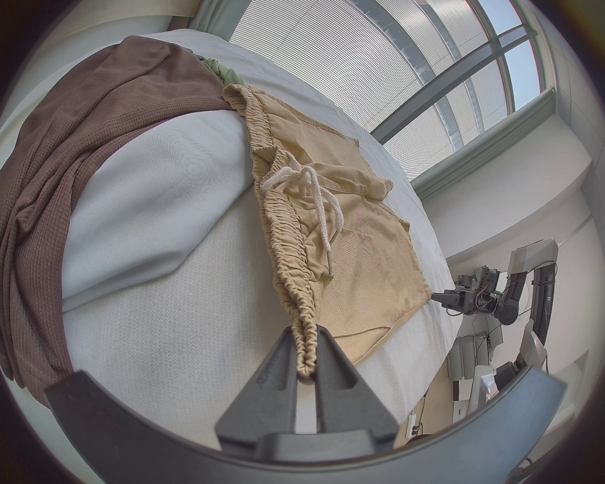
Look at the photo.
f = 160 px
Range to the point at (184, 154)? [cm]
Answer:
10.0 cm
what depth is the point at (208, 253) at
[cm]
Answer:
12.0 cm
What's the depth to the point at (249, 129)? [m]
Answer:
0.148 m
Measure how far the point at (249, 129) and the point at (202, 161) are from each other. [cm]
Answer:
6.8 cm
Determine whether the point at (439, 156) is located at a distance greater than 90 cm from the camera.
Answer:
yep
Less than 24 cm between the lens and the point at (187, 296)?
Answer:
yep
